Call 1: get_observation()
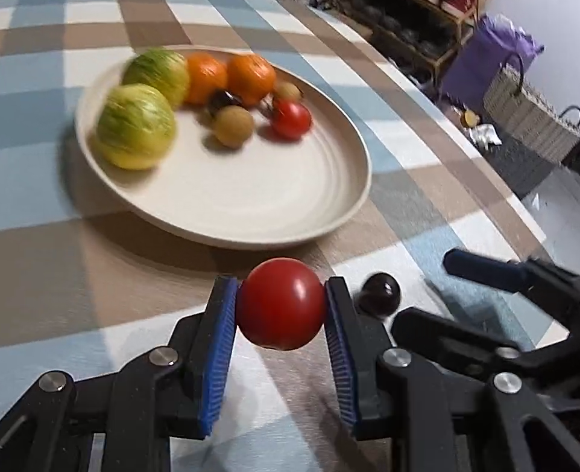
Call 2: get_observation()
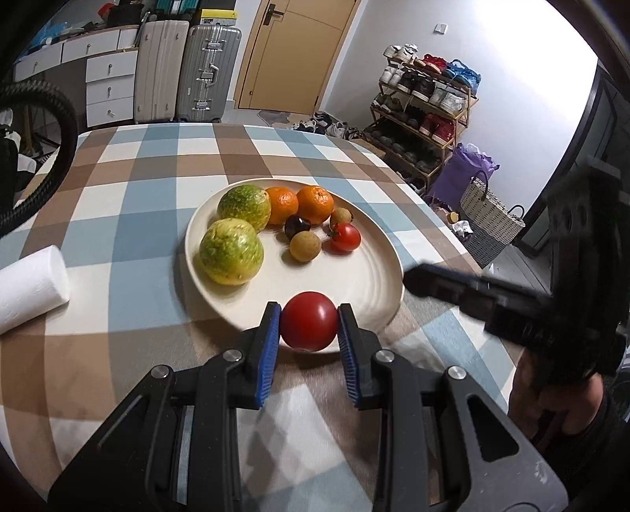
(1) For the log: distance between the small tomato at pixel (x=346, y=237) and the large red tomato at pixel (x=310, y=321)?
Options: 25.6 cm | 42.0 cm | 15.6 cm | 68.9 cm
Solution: 15.6 cm
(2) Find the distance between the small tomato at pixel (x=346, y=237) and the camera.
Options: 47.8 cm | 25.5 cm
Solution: 25.5 cm
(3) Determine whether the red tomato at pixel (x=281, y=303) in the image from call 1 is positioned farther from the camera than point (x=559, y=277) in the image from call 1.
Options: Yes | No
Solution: No
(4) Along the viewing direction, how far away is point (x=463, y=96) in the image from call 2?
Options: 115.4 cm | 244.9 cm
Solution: 115.4 cm
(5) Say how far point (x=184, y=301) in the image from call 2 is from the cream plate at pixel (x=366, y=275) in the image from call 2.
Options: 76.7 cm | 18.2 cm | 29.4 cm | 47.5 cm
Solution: 18.2 cm
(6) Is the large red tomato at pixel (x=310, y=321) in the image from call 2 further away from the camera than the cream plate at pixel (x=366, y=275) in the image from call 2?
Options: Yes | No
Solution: No
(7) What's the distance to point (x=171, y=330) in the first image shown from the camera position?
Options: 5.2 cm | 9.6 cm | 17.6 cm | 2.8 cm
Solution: 17.6 cm
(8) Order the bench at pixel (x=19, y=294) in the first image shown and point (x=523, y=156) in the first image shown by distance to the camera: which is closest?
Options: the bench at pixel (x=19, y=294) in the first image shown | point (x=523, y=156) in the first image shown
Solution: the bench at pixel (x=19, y=294) in the first image shown
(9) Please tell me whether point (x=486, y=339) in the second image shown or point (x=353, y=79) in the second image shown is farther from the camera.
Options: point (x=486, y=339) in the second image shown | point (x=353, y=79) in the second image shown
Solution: point (x=353, y=79) in the second image shown
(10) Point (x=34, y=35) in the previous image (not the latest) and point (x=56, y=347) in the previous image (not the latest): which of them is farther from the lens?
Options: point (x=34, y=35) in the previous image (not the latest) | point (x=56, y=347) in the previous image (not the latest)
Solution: point (x=34, y=35) in the previous image (not the latest)
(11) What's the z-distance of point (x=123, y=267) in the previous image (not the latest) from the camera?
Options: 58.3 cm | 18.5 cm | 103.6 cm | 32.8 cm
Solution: 18.5 cm
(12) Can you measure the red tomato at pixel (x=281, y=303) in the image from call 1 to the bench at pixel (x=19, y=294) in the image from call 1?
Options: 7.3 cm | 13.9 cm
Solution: 13.9 cm
